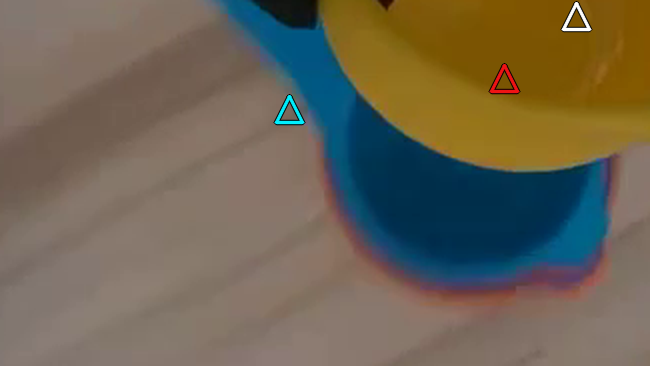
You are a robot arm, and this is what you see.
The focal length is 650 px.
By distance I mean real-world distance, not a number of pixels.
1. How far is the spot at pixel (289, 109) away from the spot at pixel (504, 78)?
Just about 0.134 meters.
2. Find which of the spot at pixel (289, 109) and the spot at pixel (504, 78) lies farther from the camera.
The spot at pixel (289, 109) sits farther back.
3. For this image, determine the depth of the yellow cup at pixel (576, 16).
The depth is 0.118 meters.
